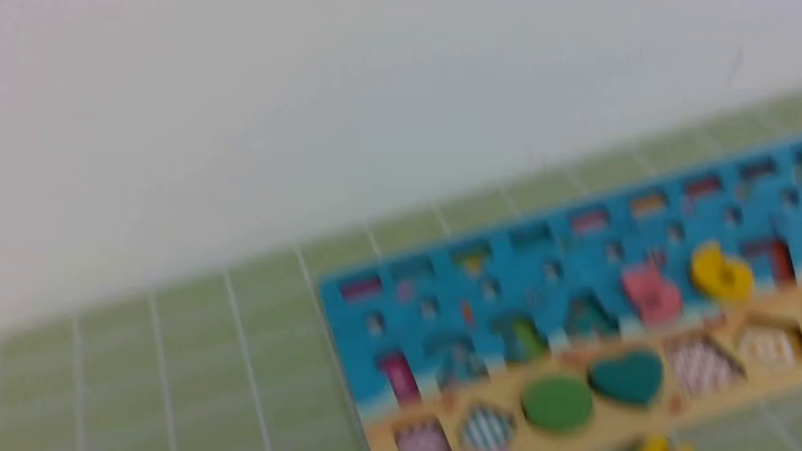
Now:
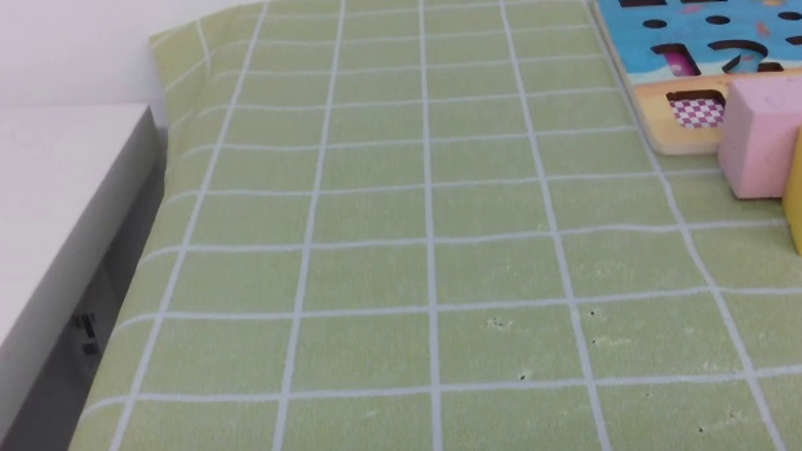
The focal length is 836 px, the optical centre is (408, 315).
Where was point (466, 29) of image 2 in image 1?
[206, 351]
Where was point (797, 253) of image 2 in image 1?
out of view
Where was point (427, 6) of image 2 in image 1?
[162, 320]
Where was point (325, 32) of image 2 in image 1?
[68, 382]
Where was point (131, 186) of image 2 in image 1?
out of view
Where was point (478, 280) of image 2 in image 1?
out of view
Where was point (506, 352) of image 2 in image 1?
out of view
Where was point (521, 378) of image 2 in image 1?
out of view
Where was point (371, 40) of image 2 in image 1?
[115, 387]
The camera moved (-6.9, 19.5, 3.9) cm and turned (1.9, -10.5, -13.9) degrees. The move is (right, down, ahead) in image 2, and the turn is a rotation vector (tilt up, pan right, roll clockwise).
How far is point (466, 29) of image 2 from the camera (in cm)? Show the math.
In image 1: (206, 351)
Lens distortion: small
With the camera's turn undone = (206, 351) rotated by (-1.9, 10.5, 13.9) degrees = (355, 347)
Parallax in y = 347 - 29 = 318 px
Pixels from centre = 347 - 315 = 32 px
Depth = (focal length × move down - pixels from centre × move ahead) / parallax = (836 × 19.5 - 32 × 3.9) / 318 = (16302 - 124.8) / 318 = 16177.2 / 318 = 50.9 cm
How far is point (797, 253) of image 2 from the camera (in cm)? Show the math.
In image 1: out of view, so can't triangulate
Depth by eye ≈ 32.0 cm
